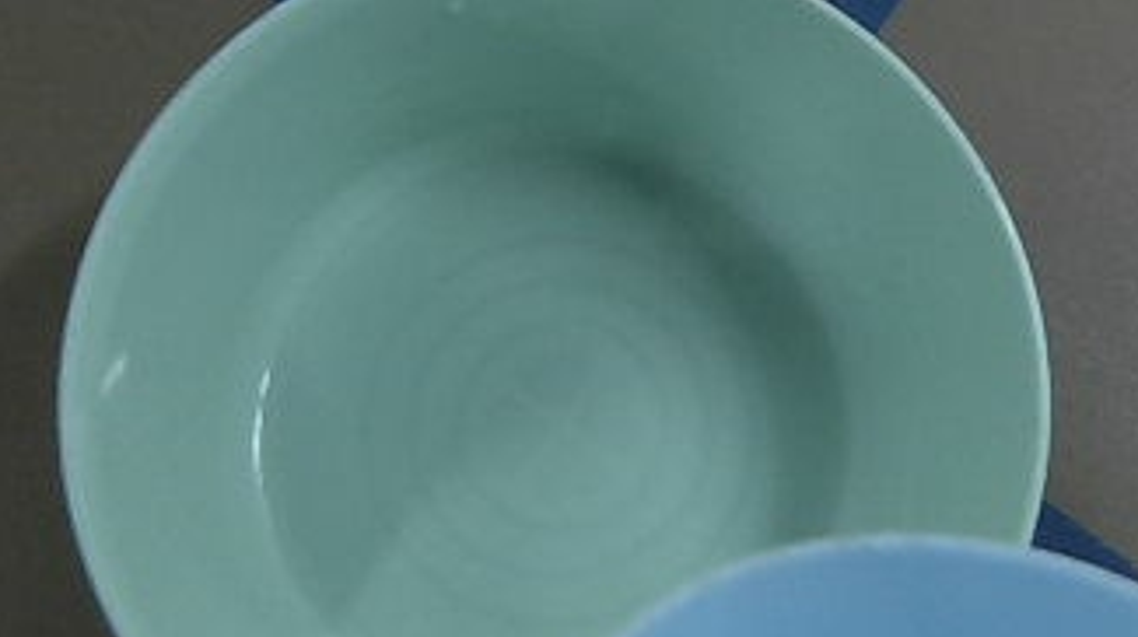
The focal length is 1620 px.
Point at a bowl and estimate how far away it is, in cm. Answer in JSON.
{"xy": [551, 274], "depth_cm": 24.4}
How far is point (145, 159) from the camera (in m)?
0.199
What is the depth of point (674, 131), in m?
0.241
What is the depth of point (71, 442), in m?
0.188
